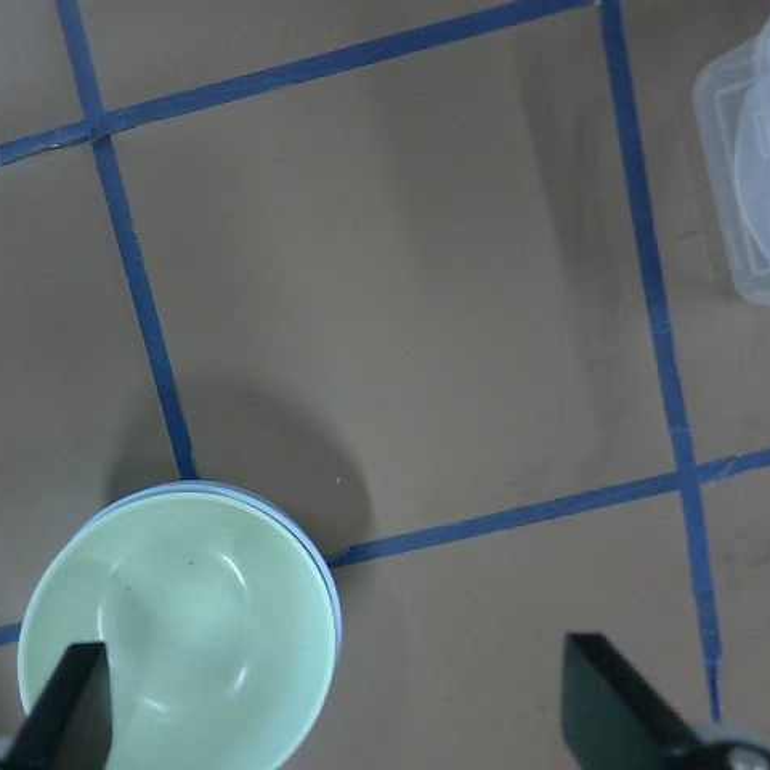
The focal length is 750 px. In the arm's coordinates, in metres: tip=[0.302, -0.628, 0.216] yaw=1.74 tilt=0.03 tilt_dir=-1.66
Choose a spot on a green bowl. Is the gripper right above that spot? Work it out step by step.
Green bowl: pixel (206, 594)
Spot straight below the gripper: (314, 452)
Offset right in the picture ≈ -0.057 m
Offset up in the picture ≈ -0.070 m
Picture right, in the arm's axes = (cos(yaw), sin(yaw)) = (cos(1.74), sin(1.74)) = (-0.168, 0.986)
Picture up, in the arm's axes = (-sin(yaw), cos(yaw)) = (-0.986, -0.168)
Move = offset right × picture right + offset up × picture up = -0.057 × (-0.168, 0.986) + (-0.070) × (-0.986, -0.168) = (0.079, -0.044) m
New position = tip + move = (0.302, -0.628) + (0.079, -0.044) = (0.381, -0.672) m
Length of the move = √(0.079² + (-0.044)²) = 0.090 m
Lined up (within 0.02 m)? 0.090 ≥ 0.02, so no
